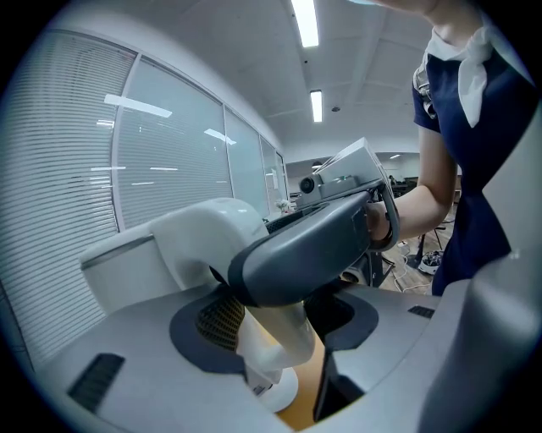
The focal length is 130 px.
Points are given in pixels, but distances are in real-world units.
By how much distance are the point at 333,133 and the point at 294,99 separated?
164.5 centimetres

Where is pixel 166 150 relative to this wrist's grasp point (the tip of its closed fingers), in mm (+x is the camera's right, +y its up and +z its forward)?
(-685, 475, 520)

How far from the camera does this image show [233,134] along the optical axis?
4.394 feet

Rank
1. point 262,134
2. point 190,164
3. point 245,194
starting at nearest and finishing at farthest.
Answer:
point 190,164 < point 245,194 < point 262,134

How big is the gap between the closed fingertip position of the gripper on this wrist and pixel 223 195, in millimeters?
1183

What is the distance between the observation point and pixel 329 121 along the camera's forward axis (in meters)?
3.088

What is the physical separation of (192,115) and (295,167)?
3935 mm

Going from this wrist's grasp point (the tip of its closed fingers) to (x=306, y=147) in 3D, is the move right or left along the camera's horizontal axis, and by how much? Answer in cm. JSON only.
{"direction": "right", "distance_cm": 105.7}

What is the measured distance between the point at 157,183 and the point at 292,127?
4.061m

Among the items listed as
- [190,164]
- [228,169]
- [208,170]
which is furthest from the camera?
[228,169]

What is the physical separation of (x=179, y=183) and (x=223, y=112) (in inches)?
40.75

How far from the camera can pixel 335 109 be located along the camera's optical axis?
199.4 cm

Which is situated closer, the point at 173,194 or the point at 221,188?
the point at 173,194

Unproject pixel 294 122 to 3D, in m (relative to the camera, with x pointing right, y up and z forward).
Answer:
(0.660, 2.788, 3.241)

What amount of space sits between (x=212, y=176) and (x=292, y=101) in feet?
8.837

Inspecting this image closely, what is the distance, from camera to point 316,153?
3.510 metres

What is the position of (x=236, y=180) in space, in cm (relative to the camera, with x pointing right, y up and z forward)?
(-39.5, 40.5, 138.1)

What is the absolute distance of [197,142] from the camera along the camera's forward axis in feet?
2.859

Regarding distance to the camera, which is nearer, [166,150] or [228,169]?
[166,150]

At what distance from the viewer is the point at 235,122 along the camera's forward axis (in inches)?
54.45

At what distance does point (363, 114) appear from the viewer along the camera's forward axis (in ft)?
8.626

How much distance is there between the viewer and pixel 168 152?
649mm

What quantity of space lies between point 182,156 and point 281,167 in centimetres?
308.5

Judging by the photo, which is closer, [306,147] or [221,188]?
[221,188]

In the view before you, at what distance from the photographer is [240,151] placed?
57.95 inches

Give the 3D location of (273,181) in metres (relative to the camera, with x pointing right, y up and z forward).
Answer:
(0.044, 0.751, 2.672)
